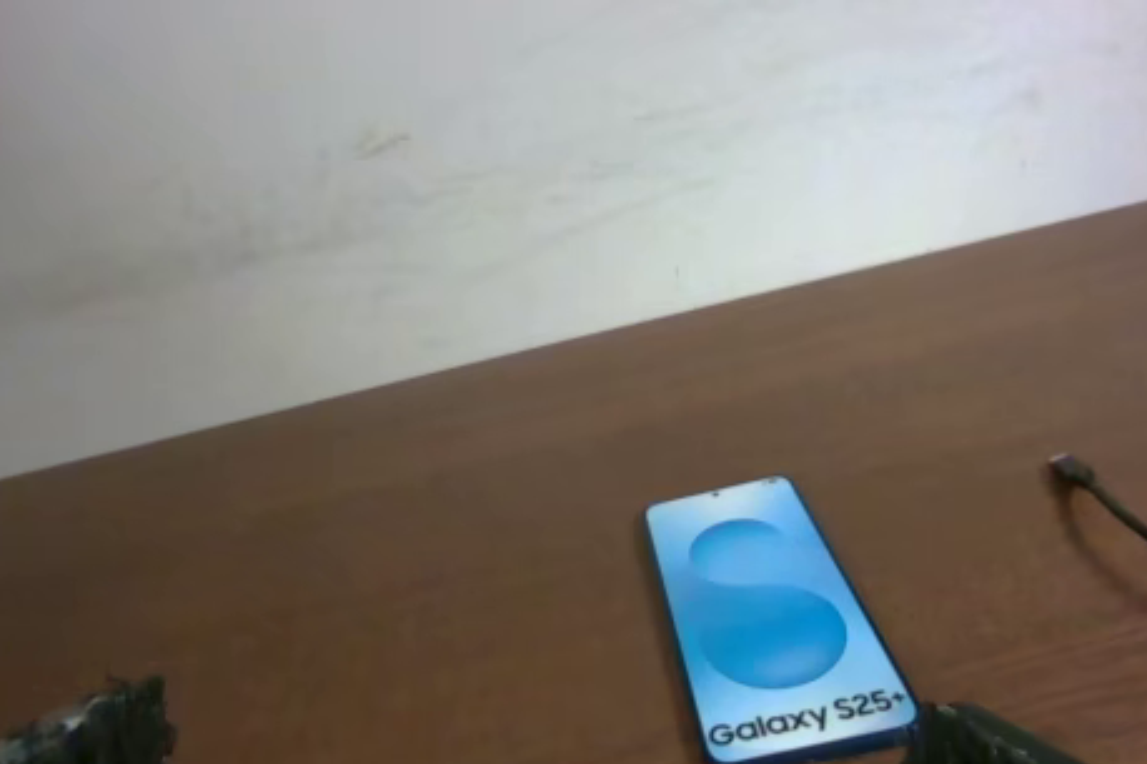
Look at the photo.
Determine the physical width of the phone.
7.4 centimetres
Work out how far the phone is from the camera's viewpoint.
30.0 centimetres
